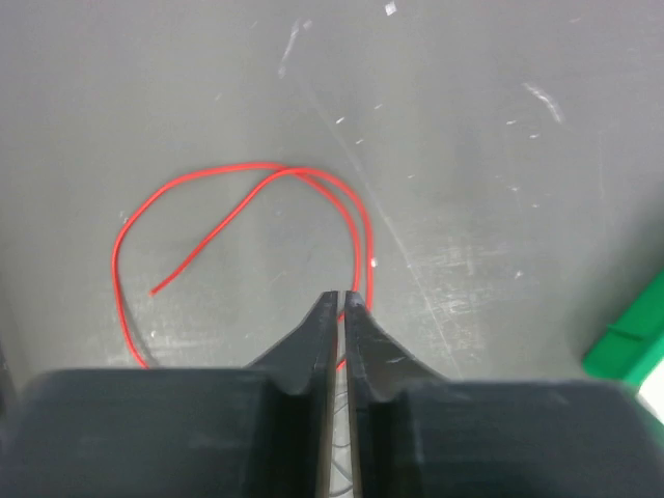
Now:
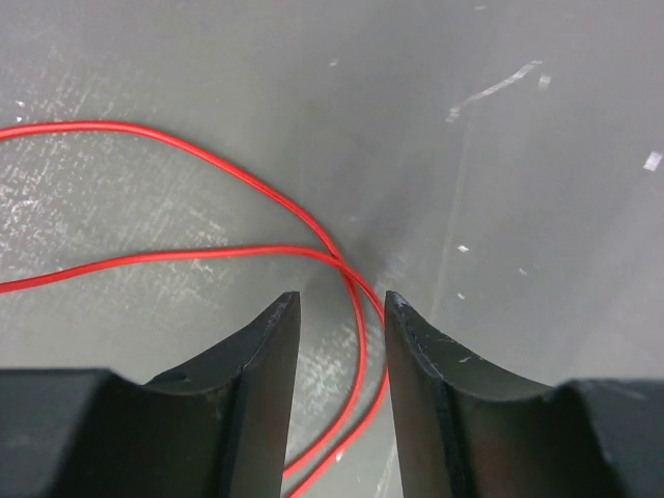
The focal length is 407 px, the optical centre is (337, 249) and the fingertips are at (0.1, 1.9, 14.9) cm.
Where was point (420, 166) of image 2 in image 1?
[287, 103]
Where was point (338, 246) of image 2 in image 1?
[284, 164]
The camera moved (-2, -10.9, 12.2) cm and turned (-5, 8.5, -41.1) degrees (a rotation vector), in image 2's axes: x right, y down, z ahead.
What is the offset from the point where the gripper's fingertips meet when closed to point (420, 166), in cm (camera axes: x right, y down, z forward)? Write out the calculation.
Match in image 1: (287, 103)
Lens distortion: small
Corrected for the turn = (287, 103) rotated by (5, -8.5, 41.1) degrees = (354, 45)
Parallax in y = 45 - 166 = -121 px
Pixels from centre = 45 - 249 = -204 px
Depth = (focal length · move down - pixels from centre · move ahead) / parallax = (407 · (-10.9) - (-204) · 12.2) / (-121) = (-4436.3 - (-2488.8)) / (-121) = -1947.5 / (-121) = 16.1 cm
Right of the camera = (x - centre x) · depth / focal length = (420 - 337) · 16.1 / 407 = 3.3 cm
Down from the camera = (y - centre y) · depth / focal length = (166 - 249) · 16.1 / 407 = -3.3 cm
From the fingertips = (right, down, depth) - fingertips = (3.3, -3.3, 16.1) - (0.1, 1.9, 14.9) = (3.2, -5.2, 1.2) cm
Would closing now pinch that exact spot? no
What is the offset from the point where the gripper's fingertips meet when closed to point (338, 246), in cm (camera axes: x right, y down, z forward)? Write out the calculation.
Match in image 1: (284, 164)
Lens distortion: small
Corrected for the turn = (284, 164) rotated by (5, -8.5, 41.1) degrees = (310, 91)
Parallax in y = 91 - 246 = -155 px
Pixels from centre = 91 - 249 = -158 px
Depth = (focal length · move down - pixels from centre · move ahead) / parallax = (407 · (-10.9) - (-158) · 12.2) / (-155) = (-4436.3 - (-1927.6)) / (-155) = -2508.7 / (-155) = 16.2 cm
Right of the camera = (x - centre x) · depth / focal length = (338 - 337) · 16.2 / 407 = 0.0 cm
Down from the camera = (y - centre y) · depth / focal length = (246 - 249) · 16.2 / 407 = -0.1 cm
From the fingertips = (right, down, depth) - fingertips = (0.0, -0.1, 16.2) - (0.1, 1.9, 14.9) = (-0.1, -2.0, 1.3) cm
Would closing now pinch that exact spot? no
